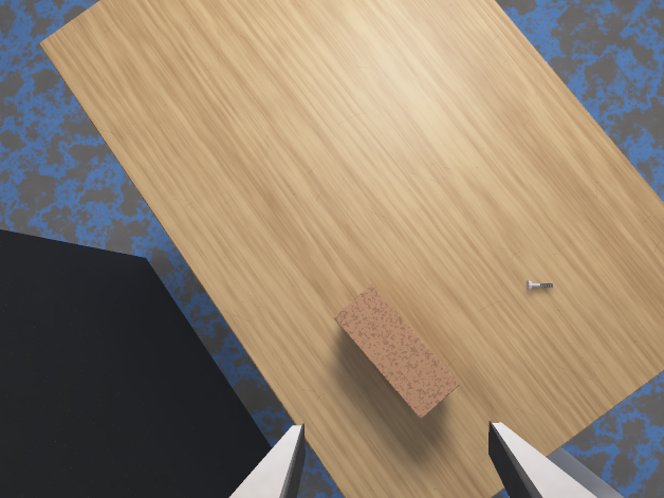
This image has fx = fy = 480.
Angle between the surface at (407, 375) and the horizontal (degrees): 0
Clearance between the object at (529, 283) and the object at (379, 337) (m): 0.135
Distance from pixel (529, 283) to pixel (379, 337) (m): 0.201
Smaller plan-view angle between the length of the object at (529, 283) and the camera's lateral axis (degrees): 1
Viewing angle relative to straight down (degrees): 9
